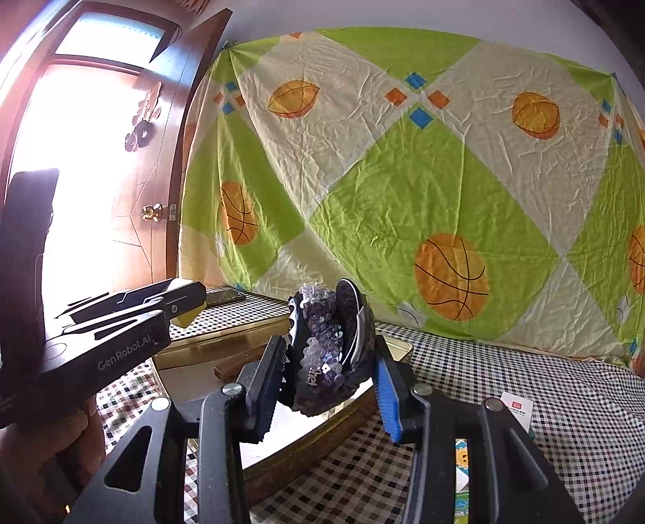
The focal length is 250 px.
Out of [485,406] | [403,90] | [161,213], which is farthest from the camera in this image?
[161,213]

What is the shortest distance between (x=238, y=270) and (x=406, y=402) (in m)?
0.60

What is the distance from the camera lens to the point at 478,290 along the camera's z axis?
39.7 cm

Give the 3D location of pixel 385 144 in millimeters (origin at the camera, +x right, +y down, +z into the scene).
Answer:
(118, -261, 425)

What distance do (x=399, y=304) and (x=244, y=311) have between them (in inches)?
12.80

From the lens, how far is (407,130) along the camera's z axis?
1.324ft

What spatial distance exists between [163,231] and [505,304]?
0.95 meters

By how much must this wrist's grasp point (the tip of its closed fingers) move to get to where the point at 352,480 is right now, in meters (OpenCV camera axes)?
(0.021, 0.128, 0.022)

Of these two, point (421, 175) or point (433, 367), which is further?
point (421, 175)

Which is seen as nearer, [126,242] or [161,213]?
[161,213]

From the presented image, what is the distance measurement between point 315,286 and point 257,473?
0.13 m

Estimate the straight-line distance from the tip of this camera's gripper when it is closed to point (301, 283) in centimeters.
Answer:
44.3

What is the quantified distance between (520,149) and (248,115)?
0.67m

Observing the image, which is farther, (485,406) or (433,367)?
(433,367)

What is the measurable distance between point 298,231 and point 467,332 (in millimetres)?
424

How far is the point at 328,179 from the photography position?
1.581 ft

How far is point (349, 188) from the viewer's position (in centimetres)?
46.9

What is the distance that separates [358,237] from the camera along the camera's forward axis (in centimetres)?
48.1

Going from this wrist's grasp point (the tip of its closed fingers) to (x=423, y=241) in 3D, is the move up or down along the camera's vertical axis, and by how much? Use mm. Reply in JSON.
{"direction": "up", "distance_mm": 104}

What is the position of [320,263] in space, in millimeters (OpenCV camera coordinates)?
(-11, -32, 546)

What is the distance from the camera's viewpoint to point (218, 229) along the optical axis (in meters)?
0.63

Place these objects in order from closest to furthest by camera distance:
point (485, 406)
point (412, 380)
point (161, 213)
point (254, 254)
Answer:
point (485, 406) → point (412, 380) → point (254, 254) → point (161, 213)

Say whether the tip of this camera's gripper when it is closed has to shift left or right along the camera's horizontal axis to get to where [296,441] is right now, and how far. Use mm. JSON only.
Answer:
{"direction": "left", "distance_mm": 21}

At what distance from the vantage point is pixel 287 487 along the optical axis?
0.14 meters

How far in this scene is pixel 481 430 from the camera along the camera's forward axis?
0.06 metres

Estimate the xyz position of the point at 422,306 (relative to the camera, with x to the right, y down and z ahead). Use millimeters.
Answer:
(187, 55, 451)

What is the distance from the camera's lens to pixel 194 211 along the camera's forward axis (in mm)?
642
